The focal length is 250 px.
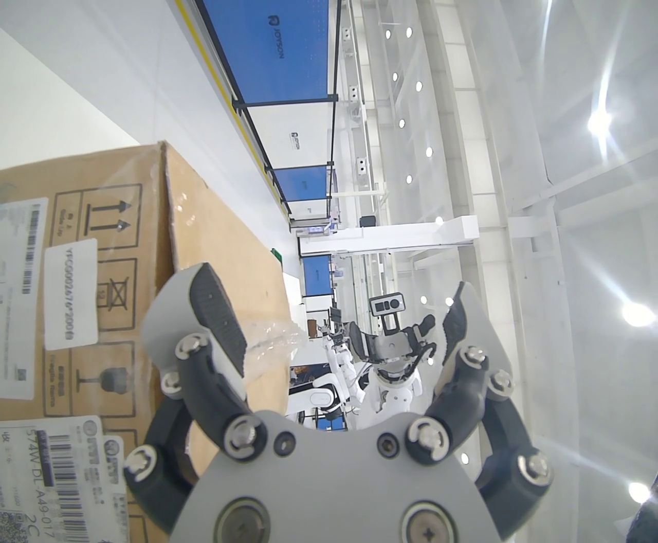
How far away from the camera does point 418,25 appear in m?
5.459

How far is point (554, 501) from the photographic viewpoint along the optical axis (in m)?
3.538

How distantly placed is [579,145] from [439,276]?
147.46 inches

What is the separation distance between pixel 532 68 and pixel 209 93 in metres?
5.101

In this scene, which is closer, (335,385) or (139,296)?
(139,296)

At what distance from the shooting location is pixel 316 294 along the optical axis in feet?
21.785

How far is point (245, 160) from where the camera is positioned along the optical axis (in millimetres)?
2944

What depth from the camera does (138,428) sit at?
0.100 metres

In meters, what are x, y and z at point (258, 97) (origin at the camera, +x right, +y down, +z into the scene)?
(-0.818, -1.827, 2.502)

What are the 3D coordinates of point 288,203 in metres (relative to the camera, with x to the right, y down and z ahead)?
(-1.005, -1.444, 5.169)

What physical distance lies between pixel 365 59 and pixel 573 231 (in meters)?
6.926

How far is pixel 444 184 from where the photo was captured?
5657 mm

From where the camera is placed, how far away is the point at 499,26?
416.9 centimetres

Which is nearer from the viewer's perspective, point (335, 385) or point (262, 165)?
point (335, 385)

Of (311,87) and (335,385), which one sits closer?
(335,385)

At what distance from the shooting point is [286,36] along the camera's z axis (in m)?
1.907

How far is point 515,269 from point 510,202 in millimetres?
1286
